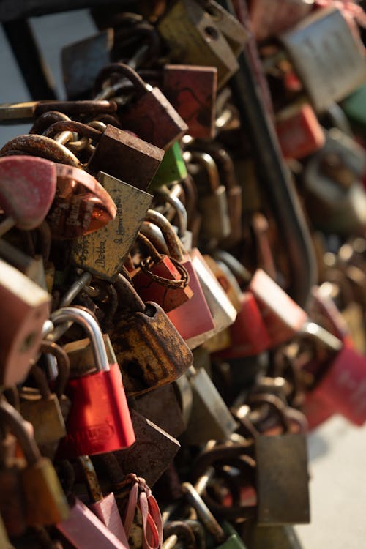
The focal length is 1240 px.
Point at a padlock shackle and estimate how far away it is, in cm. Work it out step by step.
Location: (90, 331)
Opposite edges: (64, 307), (109, 369)
Size in the image = √((109 - 64)² + (369 - 307)²) = 77 px
True size ≈ 3.4 cm
Depth = focal length · true size / size in the image = 1240 · 3.4 / 77 = 54.8 cm
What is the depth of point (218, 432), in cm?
70.8
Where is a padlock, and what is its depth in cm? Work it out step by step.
Location: (95, 399)
Opposite edges: (85, 311), (99, 453)
Size in the image = √((99 - 85)² + (453 - 311)²) = 143 px
True size ≈ 6.4 cm
Depth = focal length · true size / size in the image = 1240 · 6.4 / 143 = 55.5 cm
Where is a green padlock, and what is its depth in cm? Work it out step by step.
Location: (170, 167)
Opposite edges: (153, 189), (181, 148)
Size in the image = √((181 - 153)² + (189 - 148)²) = 50 px
True size ≈ 2.8 cm
Depth = focal length · true size / size in the image = 1240 · 2.8 / 50 = 69.4 cm
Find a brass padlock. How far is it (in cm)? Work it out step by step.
Location: (147, 344)
Opposite edges: (121, 275), (160, 385)
Size in the image = √((160 - 121)² + (385 - 275)²) = 117 px
True size ≈ 5.7 cm
Depth = focal length · true size / size in the image = 1240 · 5.7 / 117 = 60.4 cm
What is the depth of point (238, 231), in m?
0.85
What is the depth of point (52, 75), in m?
0.81
